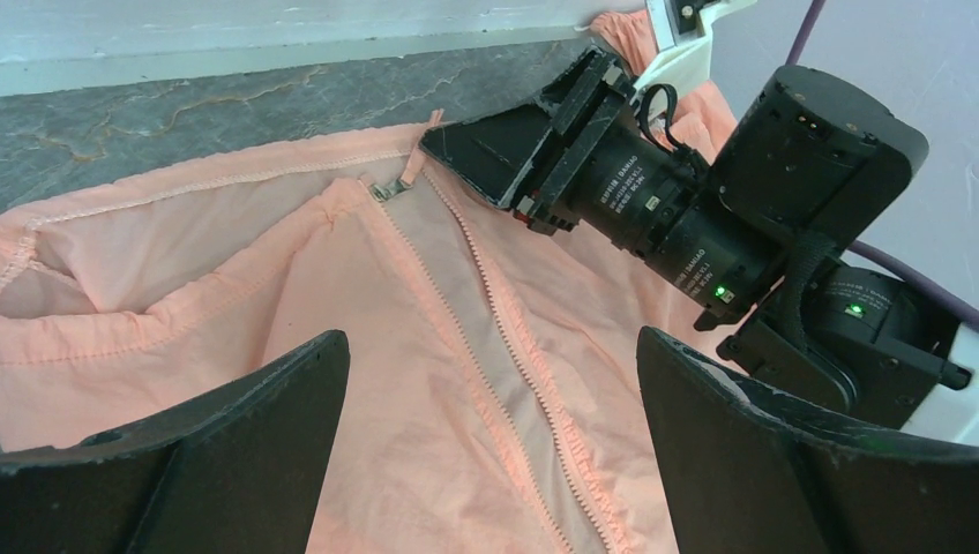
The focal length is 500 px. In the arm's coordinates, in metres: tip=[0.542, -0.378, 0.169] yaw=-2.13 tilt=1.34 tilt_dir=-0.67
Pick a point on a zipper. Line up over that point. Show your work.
Zipper: pixel (509, 344)
Going straight down, the gripper lands at: (375, 412)
Offset right in the image ≈ 0.082 m
Offset up in the image ≈ 0.049 m
Image right, in the arm's axes = (cos(yaw), sin(yaw)) = (cos(-2.13), sin(-2.13)) = (-0.531, -0.848)
Image up, in the arm's axes = (-sin(yaw), cos(yaw)) = (0.848, -0.531)
Move = offset right * image right + offset up * image up = 0.082 * (-0.531, -0.848) + 0.049 * (0.848, -0.531) = (-0.002, -0.096) m
Goal = tip + move = (0.542, -0.378) + (-0.002, -0.096) = (0.540, -0.474) m
Length of the move = sqrt((-0.002)^2 + (-0.096)^2) = 0.096 m
Lined up before the move (within 0.02 m)? 0.096 >= 0.02, so no
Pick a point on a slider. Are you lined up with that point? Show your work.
Slider: pixel (387, 192)
Going straight down, the gripper lands at: (375, 412)
Offset right in the image ≈ -0.006 m, ignoring height (the point only appears right of the landing spot because of the viewpoint)
Offset up in the image ≈ 0.136 m
Image right, in the arm's axes = (cos(yaw), sin(yaw)) = (cos(-2.13), sin(-2.13)) = (-0.531, -0.848)
Image up, in the arm's axes = (-sin(yaw), cos(yaw)) = (0.848, -0.531)
Move = offset right * image right + offset up * image up = -0.006 * (-0.531, -0.848) + 0.136 * (0.848, -0.531) = (0.119, -0.067) m
Goal = tip + move = (0.542, -0.378) + (0.119, -0.067) = (0.661, -0.445) m
Length of the move = sqrt(0.119^2 + (-0.067)^2) = 0.137 m
Lined up (within 0.02 m)? 0.137 >= 0.02, so no
